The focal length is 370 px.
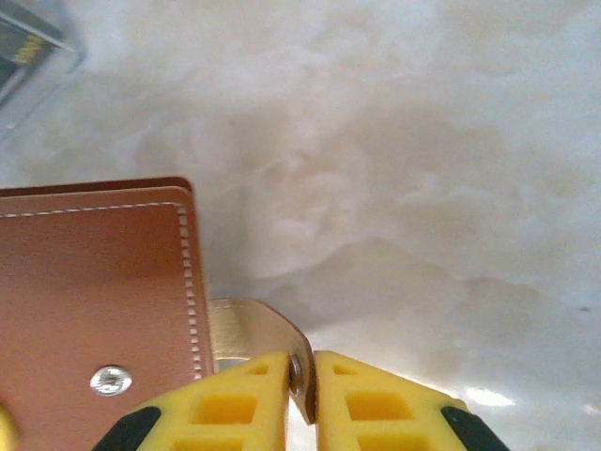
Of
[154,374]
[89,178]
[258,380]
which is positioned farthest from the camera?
[89,178]

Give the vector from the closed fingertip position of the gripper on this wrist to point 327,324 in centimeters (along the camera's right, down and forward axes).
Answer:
(0.8, -0.4, 2.7)

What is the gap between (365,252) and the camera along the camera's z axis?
0.372ft

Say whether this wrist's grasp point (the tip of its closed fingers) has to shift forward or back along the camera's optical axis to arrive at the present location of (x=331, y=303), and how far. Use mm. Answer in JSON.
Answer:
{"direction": "forward", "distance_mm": 26}

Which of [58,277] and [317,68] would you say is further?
[317,68]

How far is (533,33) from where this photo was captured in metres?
0.09

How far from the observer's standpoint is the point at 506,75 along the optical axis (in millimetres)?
95

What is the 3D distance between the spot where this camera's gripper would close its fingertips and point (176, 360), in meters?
0.03

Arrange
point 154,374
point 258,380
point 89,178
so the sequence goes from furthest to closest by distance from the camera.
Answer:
point 89,178
point 154,374
point 258,380

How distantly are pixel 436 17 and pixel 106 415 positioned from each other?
0.14 meters

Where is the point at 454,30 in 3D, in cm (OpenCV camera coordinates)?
(4.1, -5.3, 9.8)

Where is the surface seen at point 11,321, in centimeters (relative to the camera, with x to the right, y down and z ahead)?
(-7.0, 2.2, 8.8)

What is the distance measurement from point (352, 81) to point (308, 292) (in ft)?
0.22

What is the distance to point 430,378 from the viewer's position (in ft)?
0.36

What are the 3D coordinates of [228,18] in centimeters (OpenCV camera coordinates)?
(-2.4, -7.0, 12.1)

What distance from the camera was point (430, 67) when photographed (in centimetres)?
10.1

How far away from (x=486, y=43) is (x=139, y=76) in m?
0.12

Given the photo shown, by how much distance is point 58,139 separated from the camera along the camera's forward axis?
0.15 metres

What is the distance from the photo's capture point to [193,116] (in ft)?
0.43

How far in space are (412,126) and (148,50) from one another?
99mm

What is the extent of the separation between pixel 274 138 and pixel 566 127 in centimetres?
8.0

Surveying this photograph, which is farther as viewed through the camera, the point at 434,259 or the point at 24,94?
the point at 24,94

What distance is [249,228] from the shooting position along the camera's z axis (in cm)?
12.7

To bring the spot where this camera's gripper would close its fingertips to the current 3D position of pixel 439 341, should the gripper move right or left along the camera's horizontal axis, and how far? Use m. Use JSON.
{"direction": "right", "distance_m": 0.040}

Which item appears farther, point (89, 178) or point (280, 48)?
point (89, 178)

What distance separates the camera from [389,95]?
0.11m
